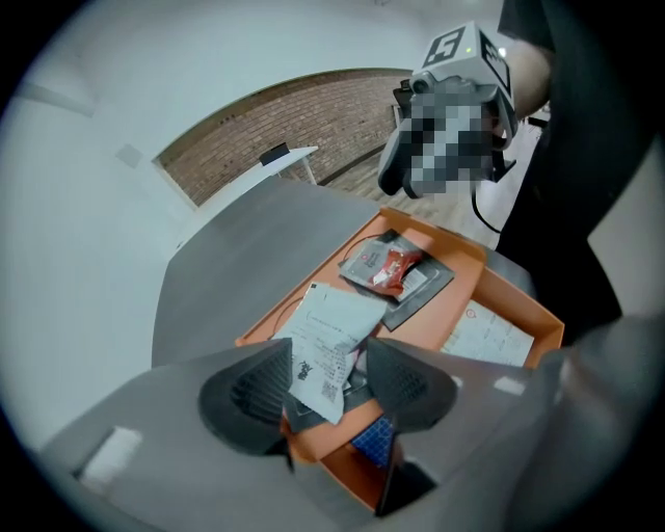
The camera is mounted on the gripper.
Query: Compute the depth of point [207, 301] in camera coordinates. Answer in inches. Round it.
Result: 12 in.
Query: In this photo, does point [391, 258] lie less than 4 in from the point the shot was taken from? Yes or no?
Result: No.
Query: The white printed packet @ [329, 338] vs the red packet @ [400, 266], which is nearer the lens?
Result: The white printed packet.
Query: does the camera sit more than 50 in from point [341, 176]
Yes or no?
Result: Yes.
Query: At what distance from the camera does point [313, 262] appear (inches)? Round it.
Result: 11 in.
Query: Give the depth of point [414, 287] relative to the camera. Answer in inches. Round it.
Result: 5 in.
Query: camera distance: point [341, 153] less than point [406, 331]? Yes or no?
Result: No.
